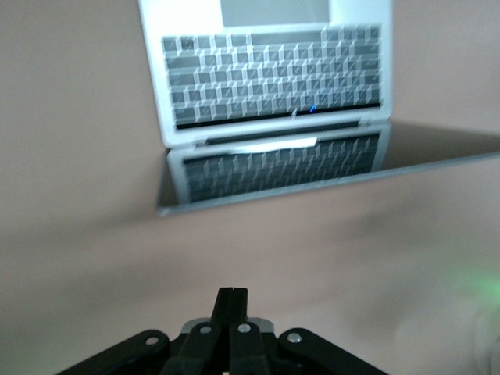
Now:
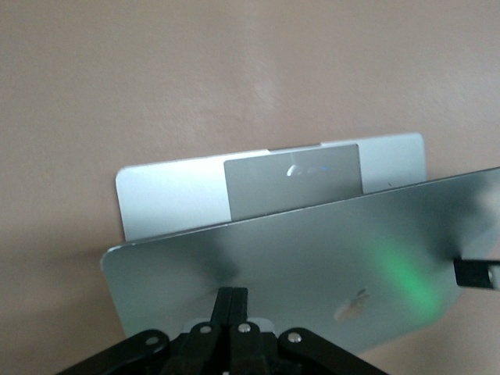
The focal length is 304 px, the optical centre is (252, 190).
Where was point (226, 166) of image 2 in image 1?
out of view
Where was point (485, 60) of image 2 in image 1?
out of view
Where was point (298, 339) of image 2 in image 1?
on the gripper
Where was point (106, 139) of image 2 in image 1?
out of view
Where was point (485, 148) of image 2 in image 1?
out of view
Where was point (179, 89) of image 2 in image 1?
out of view
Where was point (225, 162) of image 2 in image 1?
out of view
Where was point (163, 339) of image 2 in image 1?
on the gripper
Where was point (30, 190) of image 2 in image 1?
out of view
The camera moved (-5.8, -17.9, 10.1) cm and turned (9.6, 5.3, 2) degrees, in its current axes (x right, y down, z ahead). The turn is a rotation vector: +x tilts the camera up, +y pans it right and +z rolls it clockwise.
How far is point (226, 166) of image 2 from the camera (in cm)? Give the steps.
Match in image 1: out of view, so can't triangulate
Estimated depth ≈ 25.3 cm
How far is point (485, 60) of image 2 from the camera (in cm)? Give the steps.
Match in image 1: out of view, so can't triangulate
Estimated depth ≈ 35.4 cm
